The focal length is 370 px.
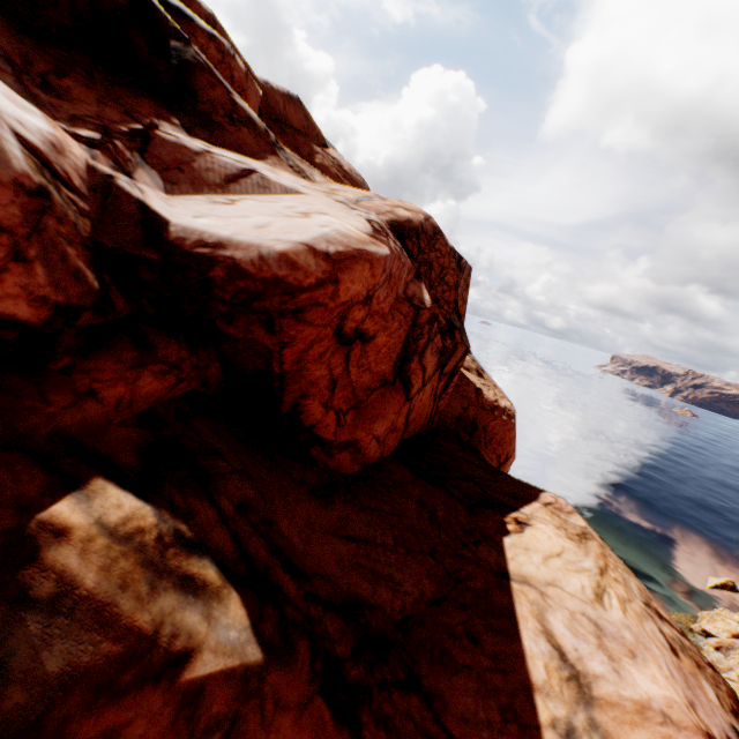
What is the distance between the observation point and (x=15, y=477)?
4.28m

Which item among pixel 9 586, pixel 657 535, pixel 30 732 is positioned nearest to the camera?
pixel 30 732

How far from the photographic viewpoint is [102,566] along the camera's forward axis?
4215mm

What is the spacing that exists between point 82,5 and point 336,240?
10.6 meters

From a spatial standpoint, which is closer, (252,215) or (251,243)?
(251,243)

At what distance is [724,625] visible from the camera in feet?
93.2

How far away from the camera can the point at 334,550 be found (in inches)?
277

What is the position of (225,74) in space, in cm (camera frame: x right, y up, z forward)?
(-617, 1266, 1585)

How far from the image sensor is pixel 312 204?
988 cm

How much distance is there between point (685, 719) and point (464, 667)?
11.9 feet

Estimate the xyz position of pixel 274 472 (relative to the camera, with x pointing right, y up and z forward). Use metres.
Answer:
(-2.09, -2.27, 8.12)

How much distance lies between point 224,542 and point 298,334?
3.84 m

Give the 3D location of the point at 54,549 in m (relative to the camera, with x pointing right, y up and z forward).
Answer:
(-3.43, -1.96, 4.03)

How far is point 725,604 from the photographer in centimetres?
3497

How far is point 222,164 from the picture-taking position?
10.0 meters

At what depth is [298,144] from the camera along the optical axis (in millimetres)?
22953

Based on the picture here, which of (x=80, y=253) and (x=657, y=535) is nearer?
(x=80, y=253)

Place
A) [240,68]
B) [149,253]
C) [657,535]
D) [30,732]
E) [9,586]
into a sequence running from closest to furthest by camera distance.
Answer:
[30,732] < [9,586] < [149,253] < [240,68] < [657,535]

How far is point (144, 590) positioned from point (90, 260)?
5113 mm

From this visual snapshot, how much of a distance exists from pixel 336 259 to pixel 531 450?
205 ft

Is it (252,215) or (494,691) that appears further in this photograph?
(252,215)

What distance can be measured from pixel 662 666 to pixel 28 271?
41.1 ft

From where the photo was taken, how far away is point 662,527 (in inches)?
1844
